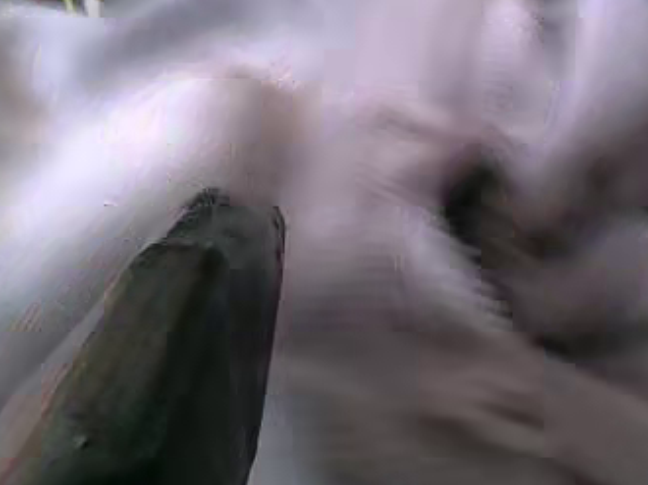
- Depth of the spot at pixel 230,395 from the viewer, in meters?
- Approx. 0.081m.
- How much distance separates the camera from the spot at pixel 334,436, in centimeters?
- Approx. 9.5cm.
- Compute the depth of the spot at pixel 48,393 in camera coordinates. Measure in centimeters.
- Approx. 6.8cm.
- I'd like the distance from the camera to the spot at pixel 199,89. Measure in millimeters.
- Approx. 105mm.
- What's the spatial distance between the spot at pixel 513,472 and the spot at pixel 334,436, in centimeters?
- Approx. 2.7cm.
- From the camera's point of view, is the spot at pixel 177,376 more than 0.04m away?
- Yes.
